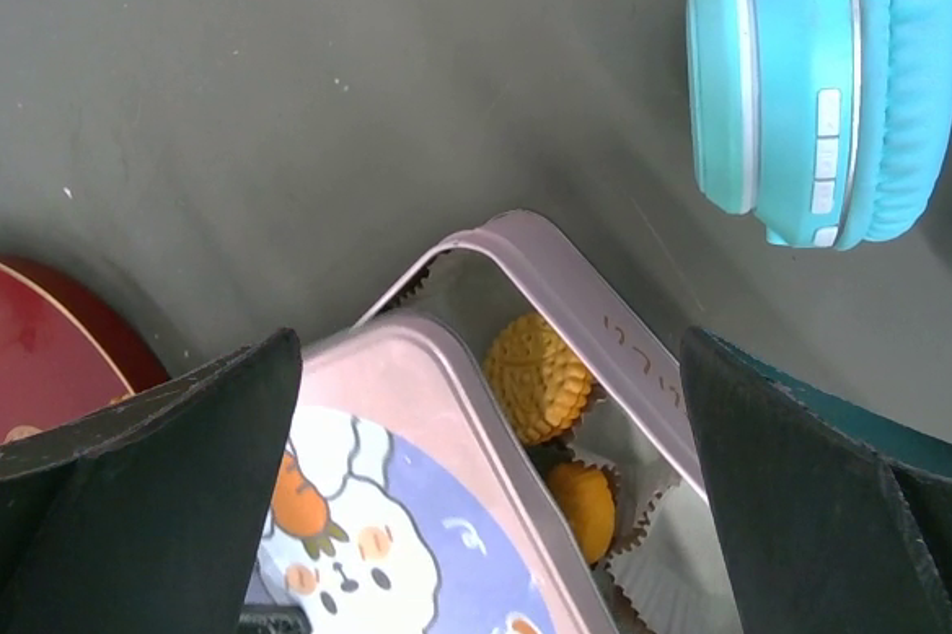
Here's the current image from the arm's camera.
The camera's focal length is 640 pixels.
The arm's lateral step to align the jaws with the yellow-orange cookie located at (540, 380) is 16 mm right.
Centering the tool tip on the tin lid located at (416, 527) calls for a sideways translation of 27 mm left.
The forward distance from the fingertips along the tool axis to the yellow-orange cookie located at (540, 380) is 29 mm.
